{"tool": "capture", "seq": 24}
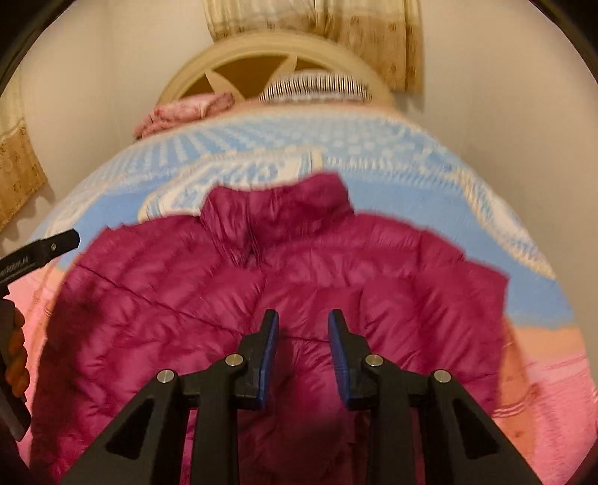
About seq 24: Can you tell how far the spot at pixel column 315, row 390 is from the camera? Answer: Approximately 11.2cm
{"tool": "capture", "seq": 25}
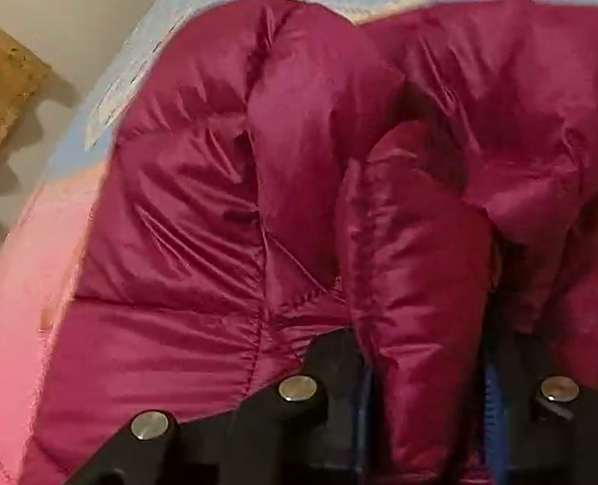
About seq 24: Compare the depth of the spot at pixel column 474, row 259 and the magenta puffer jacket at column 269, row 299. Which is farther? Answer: The spot at pixel column 474, row 259
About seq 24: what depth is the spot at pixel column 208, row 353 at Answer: Approximately 12.2cm
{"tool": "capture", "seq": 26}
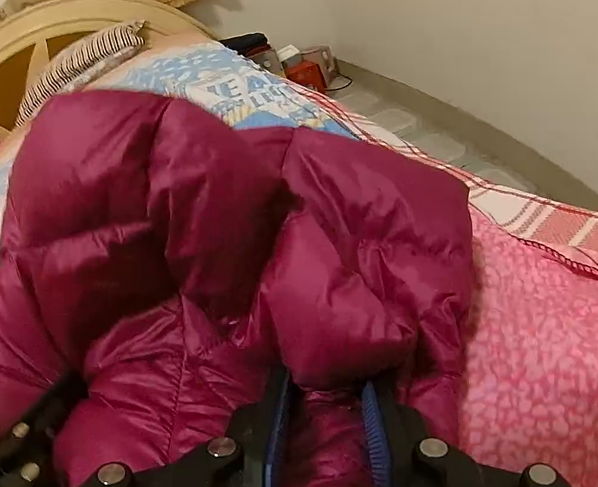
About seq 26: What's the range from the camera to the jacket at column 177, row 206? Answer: Approximately 9.2cm
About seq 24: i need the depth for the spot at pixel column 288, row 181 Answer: Approximately 35.5cm
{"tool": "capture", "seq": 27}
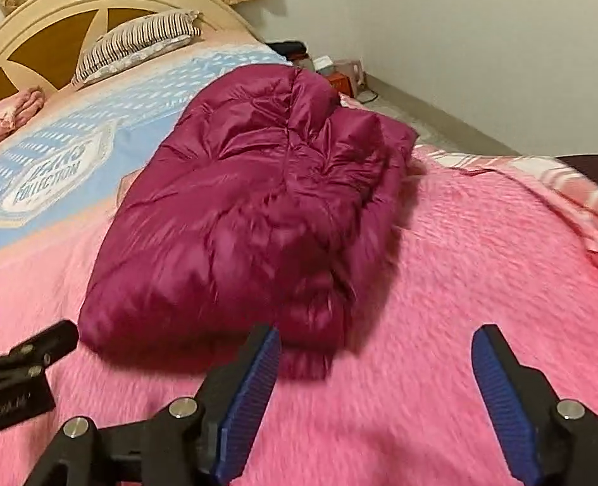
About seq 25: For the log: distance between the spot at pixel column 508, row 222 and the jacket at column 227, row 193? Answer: Approximately 7.9cm
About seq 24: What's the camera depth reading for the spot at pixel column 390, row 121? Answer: Approximately 65.1cm
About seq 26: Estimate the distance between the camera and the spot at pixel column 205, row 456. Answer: Approximately 6.6cm
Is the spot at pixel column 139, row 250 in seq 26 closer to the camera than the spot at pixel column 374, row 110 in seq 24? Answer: Yes
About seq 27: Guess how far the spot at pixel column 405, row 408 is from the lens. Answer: Approximately 17.7cm
